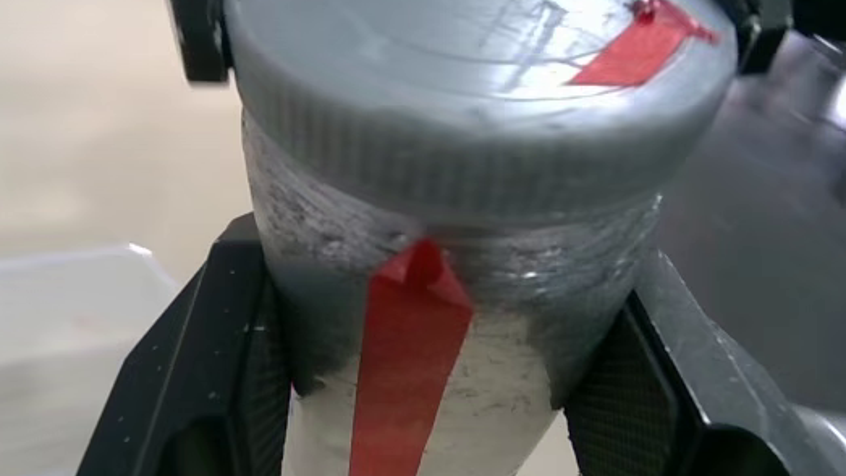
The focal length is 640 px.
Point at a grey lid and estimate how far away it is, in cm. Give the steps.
Location: (416, 12)
Edge pixels: (228, 34), (734, 58)
Apparent size = √((734 - 228)² + (58 - 34)²) = 507 px
True size ≈ 4.6 cm
Depth = focal length × true size / apparent size = 640 × 4.6 / 507 = 5.8 cm
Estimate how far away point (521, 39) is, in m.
0.056
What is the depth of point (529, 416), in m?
0.076
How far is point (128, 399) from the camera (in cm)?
6.2
